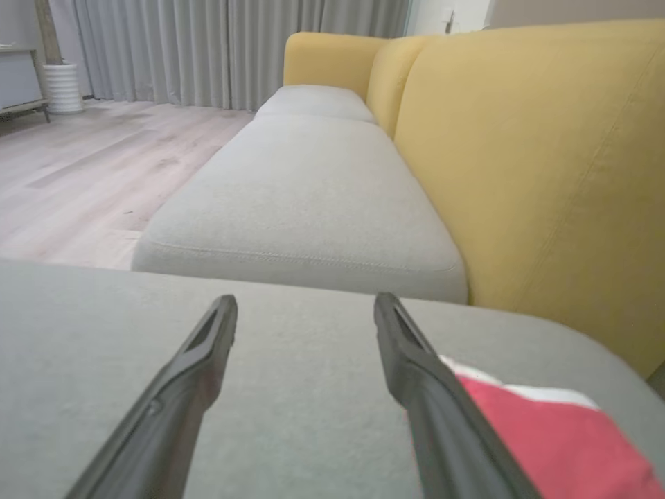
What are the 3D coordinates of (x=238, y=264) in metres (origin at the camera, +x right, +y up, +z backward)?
(-0.143, -0.023, -0.509)

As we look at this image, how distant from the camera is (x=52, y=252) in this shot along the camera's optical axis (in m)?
1.00

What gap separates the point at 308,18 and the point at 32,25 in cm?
220.5

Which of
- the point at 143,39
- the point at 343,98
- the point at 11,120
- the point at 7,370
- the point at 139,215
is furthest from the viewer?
the point at 143,39

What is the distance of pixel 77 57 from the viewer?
303.4cm

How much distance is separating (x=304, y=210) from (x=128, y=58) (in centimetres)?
363.9

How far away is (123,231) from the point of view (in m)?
1.15

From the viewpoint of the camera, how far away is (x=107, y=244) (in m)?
1.07

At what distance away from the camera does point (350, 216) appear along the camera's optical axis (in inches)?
23.62

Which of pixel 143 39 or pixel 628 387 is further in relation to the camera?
pixel 143 39

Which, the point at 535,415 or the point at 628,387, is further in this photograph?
the point at 628,387

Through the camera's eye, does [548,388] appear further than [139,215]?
No

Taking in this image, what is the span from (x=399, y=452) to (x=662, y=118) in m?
0.42

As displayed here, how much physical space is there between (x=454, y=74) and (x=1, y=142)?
2.54 metres

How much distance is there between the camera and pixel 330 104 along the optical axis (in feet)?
5.61

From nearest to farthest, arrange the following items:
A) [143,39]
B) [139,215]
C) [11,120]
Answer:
1. [139,215]
2. [11,120]
3. [143,39]

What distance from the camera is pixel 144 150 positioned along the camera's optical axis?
77.89 inches

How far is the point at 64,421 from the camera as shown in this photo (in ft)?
0.66

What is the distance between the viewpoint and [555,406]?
24.4 centimetres

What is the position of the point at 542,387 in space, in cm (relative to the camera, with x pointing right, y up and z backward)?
(18.0, -11.9, -29.8)

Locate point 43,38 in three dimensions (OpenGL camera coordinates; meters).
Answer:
(-2.203, 1.626, -2.449)

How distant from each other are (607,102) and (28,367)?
0.62 meters

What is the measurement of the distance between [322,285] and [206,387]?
444 mm
